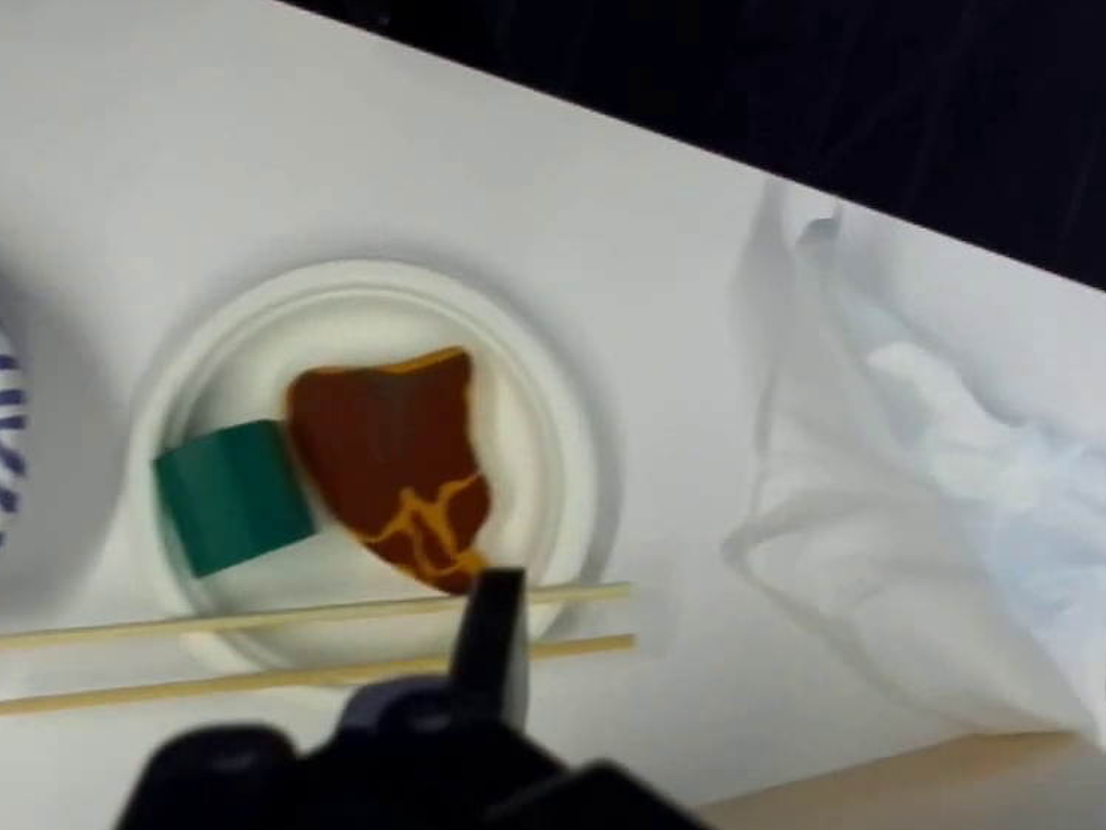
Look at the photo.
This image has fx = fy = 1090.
### Is it false that the white napkin near column 903, row 528 sits right of the photo's centre?
No.

### Where should a robot be, left or right of the green block near column 234, row 500, to push it away from the side edge of the picture it's nearest?
Left.

### If the image were rotated 180 degrees, which side would the green block near column 234, row 500 be on, right or left?
Right.

